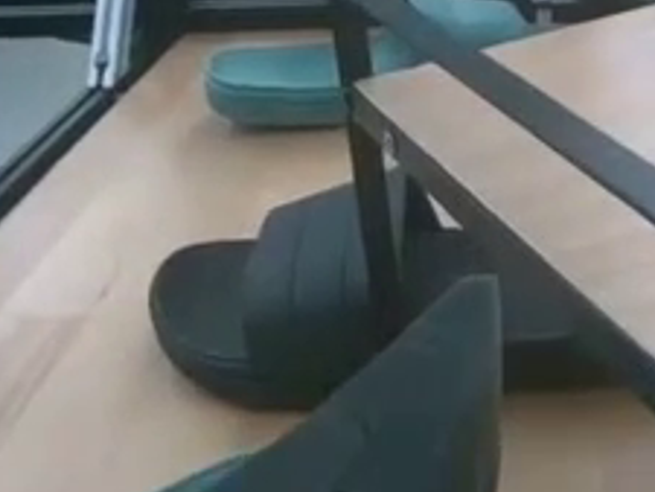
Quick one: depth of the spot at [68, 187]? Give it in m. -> 0.594 m
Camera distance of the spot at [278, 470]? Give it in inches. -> 2.5 in
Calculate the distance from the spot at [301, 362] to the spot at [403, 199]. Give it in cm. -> 7.6 cm
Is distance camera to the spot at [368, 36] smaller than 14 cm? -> No
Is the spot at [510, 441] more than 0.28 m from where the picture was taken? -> Yes
